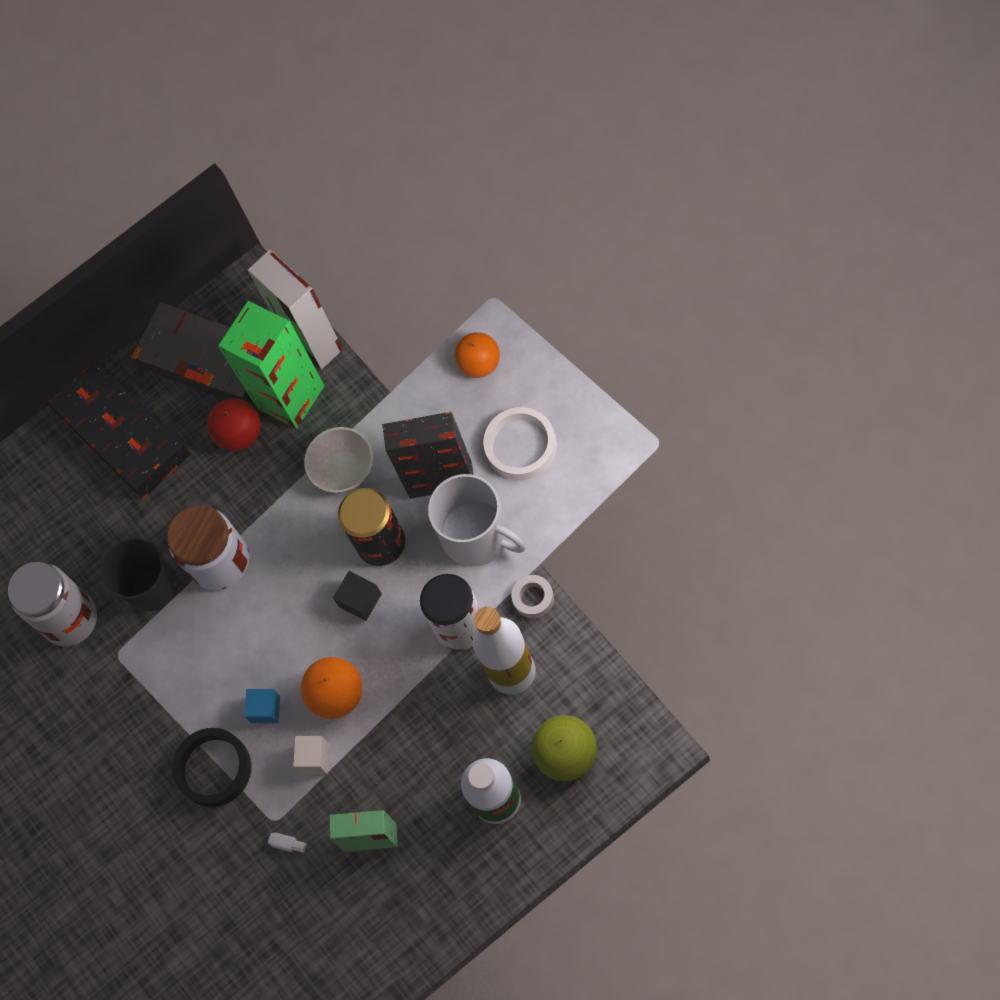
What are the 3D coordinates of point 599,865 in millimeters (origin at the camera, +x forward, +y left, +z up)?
(3435, -166, -611)

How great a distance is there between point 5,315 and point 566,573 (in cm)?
121.7

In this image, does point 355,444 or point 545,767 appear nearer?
point 545,767

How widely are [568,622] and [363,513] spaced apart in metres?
0.295

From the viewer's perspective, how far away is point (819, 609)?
3536mm

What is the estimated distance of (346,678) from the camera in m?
2.554

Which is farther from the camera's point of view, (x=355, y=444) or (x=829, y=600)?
(x=829, y=600)

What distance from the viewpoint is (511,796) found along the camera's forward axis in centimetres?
246.7

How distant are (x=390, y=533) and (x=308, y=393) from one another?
259 millimetres

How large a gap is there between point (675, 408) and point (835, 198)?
19.96 inches

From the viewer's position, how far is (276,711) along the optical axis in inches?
102.54

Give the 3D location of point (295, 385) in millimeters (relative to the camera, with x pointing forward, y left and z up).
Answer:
(2681, 267, 149)

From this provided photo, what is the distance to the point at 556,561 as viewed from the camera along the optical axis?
3629 millimetres

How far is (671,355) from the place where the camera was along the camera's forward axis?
3736 millimetres

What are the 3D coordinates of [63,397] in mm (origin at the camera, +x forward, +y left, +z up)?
(2770, 588, 138)

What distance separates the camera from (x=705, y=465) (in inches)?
143.86

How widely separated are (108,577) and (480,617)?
0.539 m

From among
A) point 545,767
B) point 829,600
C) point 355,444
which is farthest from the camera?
point 829,600

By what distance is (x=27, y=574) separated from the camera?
2.578m

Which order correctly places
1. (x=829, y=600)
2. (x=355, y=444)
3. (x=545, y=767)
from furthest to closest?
(x=829, y=600) > (x=355, y=444) > (x=545, y=767)

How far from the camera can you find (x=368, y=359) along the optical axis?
381.4cm

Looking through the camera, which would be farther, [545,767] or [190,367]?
[190,367]

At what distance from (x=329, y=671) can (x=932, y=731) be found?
129.9 centimetres
